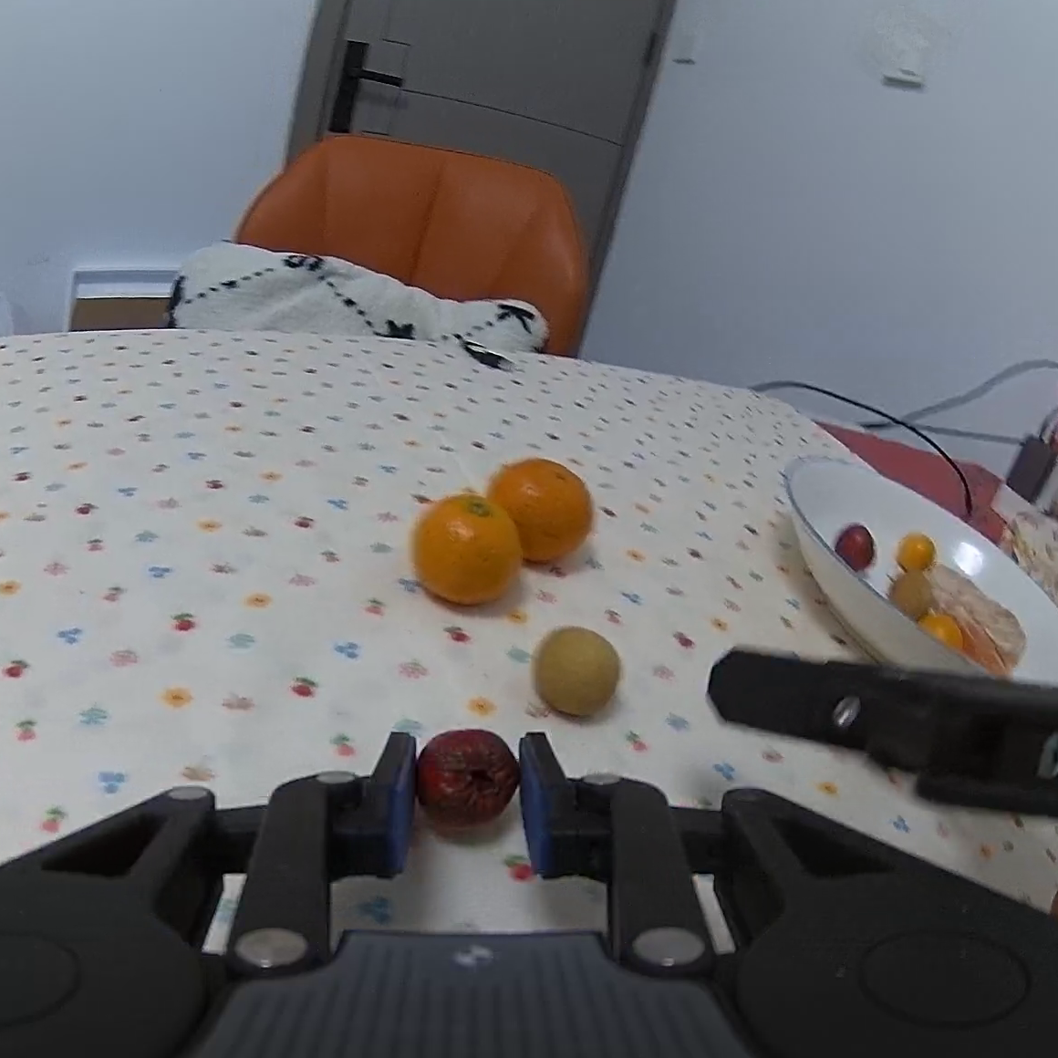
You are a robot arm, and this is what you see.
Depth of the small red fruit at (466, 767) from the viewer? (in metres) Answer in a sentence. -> The estimated depth of the small red fruit at (466, 767) from the camera is 0.145m.
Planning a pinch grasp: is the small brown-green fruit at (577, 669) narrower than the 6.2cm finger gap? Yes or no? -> yes
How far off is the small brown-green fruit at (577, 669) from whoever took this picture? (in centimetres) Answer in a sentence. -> Seen from the camera, the small brown-green fruit at (577, 669) lies at a depth of 19.8cm.
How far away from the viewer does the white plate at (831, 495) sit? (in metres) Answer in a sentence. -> The white plate at (831, 495) lies at roughly 0.353m from the camera.
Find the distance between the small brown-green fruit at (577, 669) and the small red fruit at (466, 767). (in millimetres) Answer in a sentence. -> The estimated distance from the small red fruit at (466, 767) to the small brown-green fruit at (577, 669) is 64mm.
